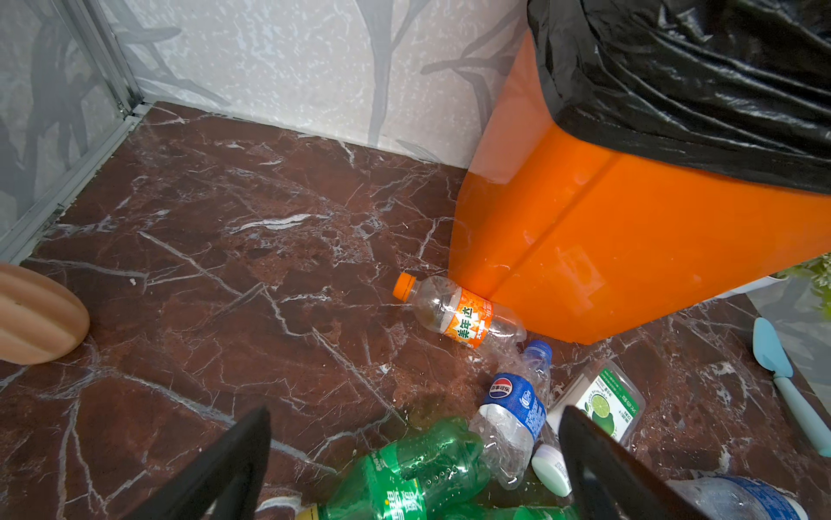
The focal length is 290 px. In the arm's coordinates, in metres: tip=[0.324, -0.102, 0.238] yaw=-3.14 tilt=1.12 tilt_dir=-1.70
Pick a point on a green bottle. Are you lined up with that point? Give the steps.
Green bottle: at (425, 473)
Where the gripper would land if lowered straight down: (345, 470)
Gap right in the picture ≈ 0.059 m
Gap up in the picture ≈ -0.005 m
Picture right, in the arm's axes = (cos(yaw), sin(yaw)) = (cos(-3.14), sin(-3.14)) = (-1.000, -0.002)
Picture up, in the arm's axes = (-sin(yaw), cos(yaw)) = (0.002, -1.000)
Move = gap right · picture right + gap up · picture up = 0.059 · (-1.000, -0.002) + (-0.005) · (0.002, -1.000) = (-0.059, 0.005) m
Goal = tip + move = (0.324, -0.102) + (-0.059, 0.005) = (0.265, -0.097) m
Length of the move = √((-0.059)² + 0.005²) = 0.059 m
Lined up (within 0.02 m)? 0.059 ≥ 0.02, so no
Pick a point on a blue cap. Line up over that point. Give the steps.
Blue cap: at (538, 347)
Where the gripper would land if lowered straight down: (345, 470)
Gap right in the picture ≈ 0.217 m
Gap up in the picture ≈ 0.118 m
Picture right, in the arm's axes = (cos(yaw), sin(yaw)) = (cos(-3.14), sin(-3.14)) = (-1.000, -0.002)
Picture up, in the arm's axes = (-sin(yaw), cos(yaw)) = (0.002, -1.000)
Move = gap right · picture right + gap up · picture up = 0.217 · (-1.000, -0.002) + 0.118 · (0.002, -1.000) = (-0.217, -0.118) m
Goal = tip + move = (0.324, -0.102) + (-0.217, -0.118) = (0.107, -0.220) m
Length of the move = √((-0.217)² + (-0.118)²) = 0.247 m
Already lined up (within 0.02 m)? 0.247 ≥ 0.02, so no
